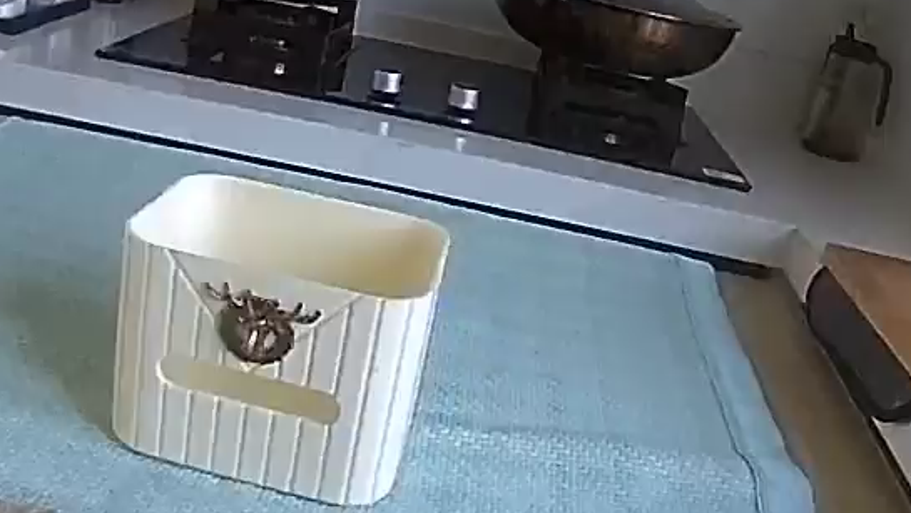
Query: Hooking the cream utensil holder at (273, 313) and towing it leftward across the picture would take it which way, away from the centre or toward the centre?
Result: away from the centre
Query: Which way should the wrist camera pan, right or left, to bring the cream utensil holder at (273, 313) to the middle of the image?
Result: left
